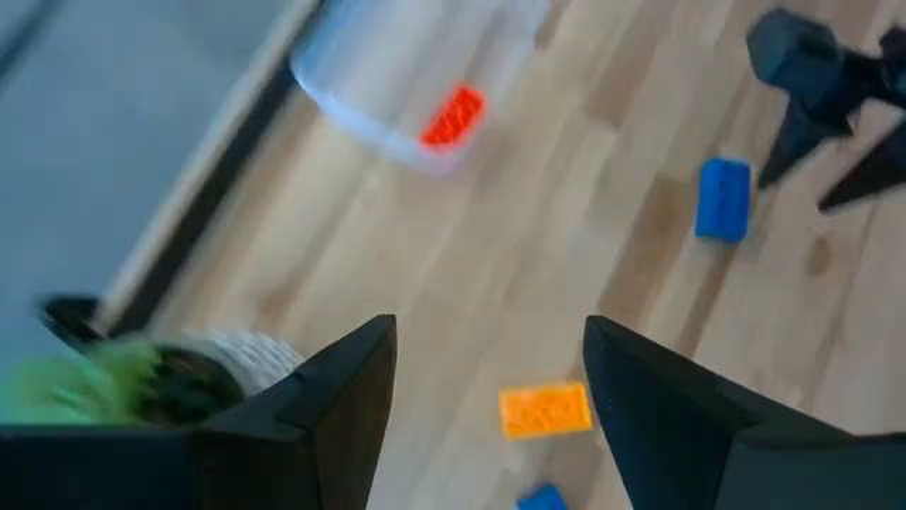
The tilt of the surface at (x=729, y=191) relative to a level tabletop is 2 deg.
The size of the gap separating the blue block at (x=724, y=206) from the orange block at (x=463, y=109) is 0.187 meters.
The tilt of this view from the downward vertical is 11 deg.
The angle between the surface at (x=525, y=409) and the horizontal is 3 deg.
